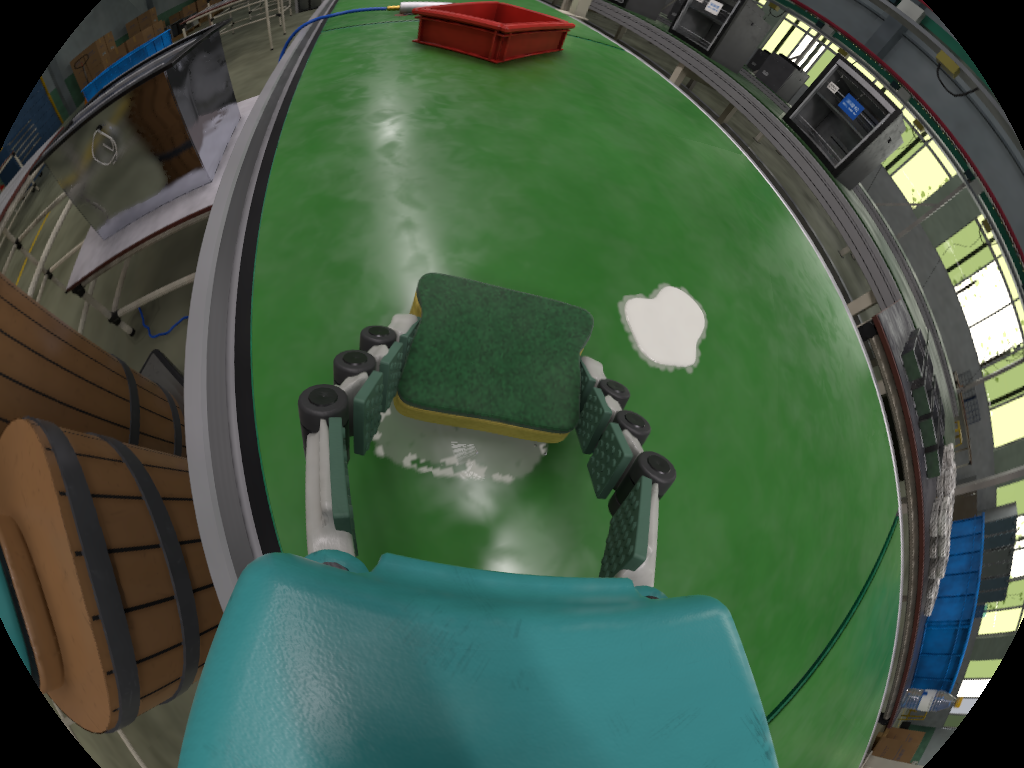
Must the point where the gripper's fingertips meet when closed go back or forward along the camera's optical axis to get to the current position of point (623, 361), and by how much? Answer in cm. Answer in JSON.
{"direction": "forward", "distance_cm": 6.3}

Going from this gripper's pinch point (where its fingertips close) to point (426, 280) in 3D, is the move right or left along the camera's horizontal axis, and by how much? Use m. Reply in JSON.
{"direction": "left", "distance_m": 0.032}

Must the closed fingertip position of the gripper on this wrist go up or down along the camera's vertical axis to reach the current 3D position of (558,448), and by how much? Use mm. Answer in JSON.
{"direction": "down", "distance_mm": 42}

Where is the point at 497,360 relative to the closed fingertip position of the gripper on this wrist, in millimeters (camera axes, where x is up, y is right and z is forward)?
(5, 1, -1)

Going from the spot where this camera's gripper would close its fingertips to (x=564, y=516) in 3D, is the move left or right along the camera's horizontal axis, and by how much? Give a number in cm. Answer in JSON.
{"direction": "right", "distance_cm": 3.6}

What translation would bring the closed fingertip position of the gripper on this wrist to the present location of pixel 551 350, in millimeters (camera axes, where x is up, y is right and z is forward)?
(9, 25, 4)

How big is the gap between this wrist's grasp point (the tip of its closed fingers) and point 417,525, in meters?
0.087

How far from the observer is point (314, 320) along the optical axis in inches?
6.92

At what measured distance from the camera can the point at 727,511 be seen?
197mm

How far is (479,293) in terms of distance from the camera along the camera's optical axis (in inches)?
6.18

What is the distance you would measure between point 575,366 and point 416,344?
70 mm

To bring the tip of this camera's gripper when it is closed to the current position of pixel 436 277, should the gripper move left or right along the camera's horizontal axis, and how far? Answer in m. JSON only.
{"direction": "left", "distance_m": 0.028}

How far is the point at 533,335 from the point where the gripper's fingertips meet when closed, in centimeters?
2.5

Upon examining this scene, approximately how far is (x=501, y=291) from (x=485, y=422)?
0.064 metres

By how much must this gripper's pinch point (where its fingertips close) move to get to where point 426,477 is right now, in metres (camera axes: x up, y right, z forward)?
(-0.053, -0.036, 0.016)

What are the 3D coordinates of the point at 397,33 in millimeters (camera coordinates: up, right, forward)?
(635, -207, 351)

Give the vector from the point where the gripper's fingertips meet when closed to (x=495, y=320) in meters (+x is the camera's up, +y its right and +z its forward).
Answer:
(0.024, 0.000, 0.005)

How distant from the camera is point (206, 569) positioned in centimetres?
25.4

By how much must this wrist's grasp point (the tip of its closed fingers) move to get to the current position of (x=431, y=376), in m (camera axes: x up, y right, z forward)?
(-0.003, -0.025, -0.014)

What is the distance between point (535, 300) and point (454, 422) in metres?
0.071
